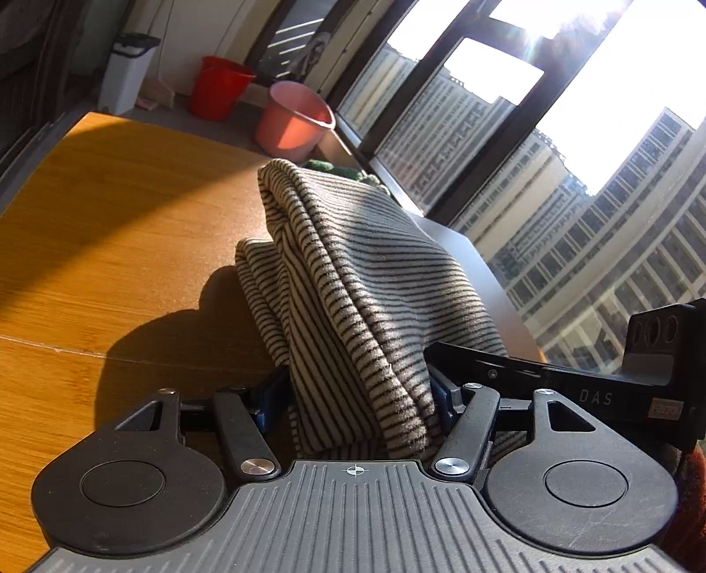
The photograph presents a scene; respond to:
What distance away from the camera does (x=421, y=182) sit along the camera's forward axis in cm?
142.7

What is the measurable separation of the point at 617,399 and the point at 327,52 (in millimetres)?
2253

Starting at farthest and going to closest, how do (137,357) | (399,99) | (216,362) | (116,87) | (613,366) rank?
(399,99), (116,87), (613,366), (216,362), (137,357)

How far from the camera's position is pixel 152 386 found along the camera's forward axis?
0.123 meters

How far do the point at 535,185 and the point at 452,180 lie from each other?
0.377 metres

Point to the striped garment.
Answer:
(353, 273)

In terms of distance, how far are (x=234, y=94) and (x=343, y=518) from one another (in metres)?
1.928

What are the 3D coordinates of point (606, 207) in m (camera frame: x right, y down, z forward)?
(0.816, -0.275, 0.802)

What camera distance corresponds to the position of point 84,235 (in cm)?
14.5

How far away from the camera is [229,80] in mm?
1375

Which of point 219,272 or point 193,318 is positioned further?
point 219,272

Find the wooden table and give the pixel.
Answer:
(110, 229)

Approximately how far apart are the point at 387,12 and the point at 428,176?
1313mm

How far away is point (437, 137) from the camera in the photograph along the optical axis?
136.4 centimetres

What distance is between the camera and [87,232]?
0.148 meters

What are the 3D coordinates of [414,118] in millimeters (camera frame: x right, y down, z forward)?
(306, -881, 1477)

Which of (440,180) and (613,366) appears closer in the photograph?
(613,366)

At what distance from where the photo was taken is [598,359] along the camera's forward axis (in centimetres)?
80.8

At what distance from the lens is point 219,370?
151 mm
